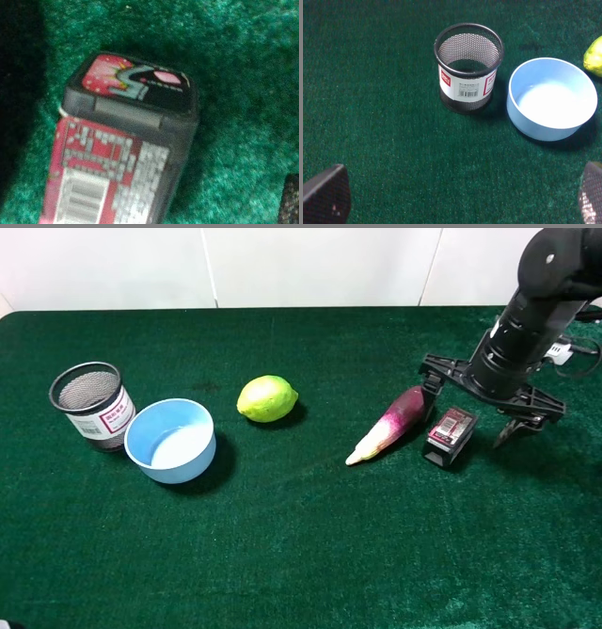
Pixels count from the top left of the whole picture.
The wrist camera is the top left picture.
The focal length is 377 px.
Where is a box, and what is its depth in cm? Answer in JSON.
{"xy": [123, 164], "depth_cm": 11.3}
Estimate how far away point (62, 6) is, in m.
0.14
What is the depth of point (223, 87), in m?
0.15
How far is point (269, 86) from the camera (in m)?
0.15
